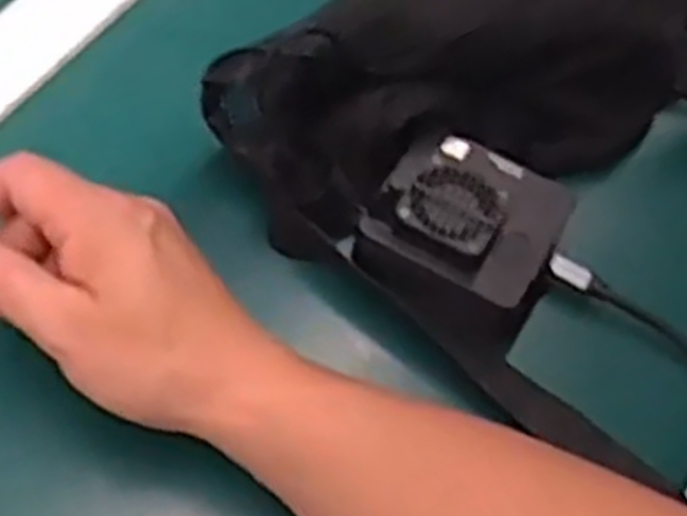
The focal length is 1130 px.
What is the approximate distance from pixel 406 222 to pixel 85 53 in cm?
19.1

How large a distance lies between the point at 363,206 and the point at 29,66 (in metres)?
0.18

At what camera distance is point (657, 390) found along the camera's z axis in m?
0.51

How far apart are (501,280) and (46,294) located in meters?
0.18

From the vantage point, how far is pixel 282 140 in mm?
483

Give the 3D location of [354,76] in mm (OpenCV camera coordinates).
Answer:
(5, -77, 483)

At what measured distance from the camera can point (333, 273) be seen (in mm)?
491

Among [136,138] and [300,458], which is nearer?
[300,458]

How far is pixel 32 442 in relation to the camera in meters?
0.45

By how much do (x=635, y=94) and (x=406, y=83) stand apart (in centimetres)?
12.9

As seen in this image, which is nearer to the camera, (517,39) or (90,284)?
(90,284)

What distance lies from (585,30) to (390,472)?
24.3 centimetres

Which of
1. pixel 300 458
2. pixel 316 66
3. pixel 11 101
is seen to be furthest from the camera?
pixel 11 101

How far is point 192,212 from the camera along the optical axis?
0.52 meters

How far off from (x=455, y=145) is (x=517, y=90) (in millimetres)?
38

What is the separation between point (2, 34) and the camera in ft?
1.80

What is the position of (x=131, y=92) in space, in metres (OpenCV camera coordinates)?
(-0.101, -0.079, 0.545)

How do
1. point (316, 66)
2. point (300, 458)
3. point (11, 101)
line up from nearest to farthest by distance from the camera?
point (300, 458)
point (316, 66)
point (11, 101)

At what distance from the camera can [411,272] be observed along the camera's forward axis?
47.2cm

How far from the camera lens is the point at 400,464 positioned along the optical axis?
0.38 meters

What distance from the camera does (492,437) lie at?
1.306ft

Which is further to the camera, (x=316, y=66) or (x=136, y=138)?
(x=136, y=138)

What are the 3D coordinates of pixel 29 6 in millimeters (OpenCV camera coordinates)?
(-154, -123, 562)
